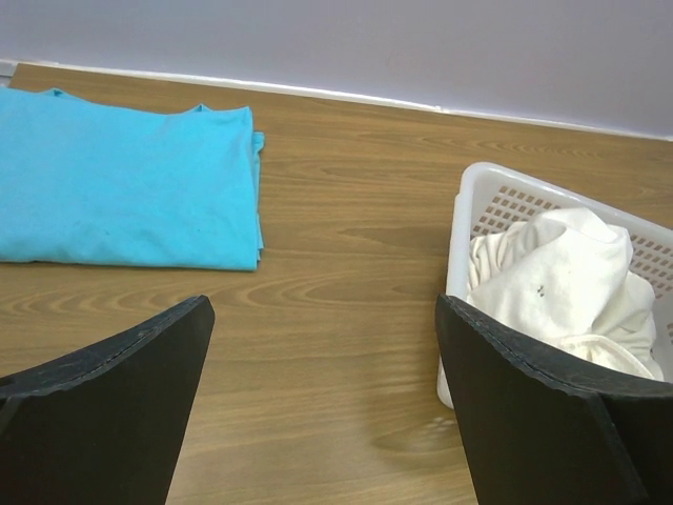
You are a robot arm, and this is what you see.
How far forward is the white basket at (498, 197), measured from the fingertips along where the gripper points? (in centimeters) -> 24.5 centimetres.
The white basket: left or right of the hand? -> Right.
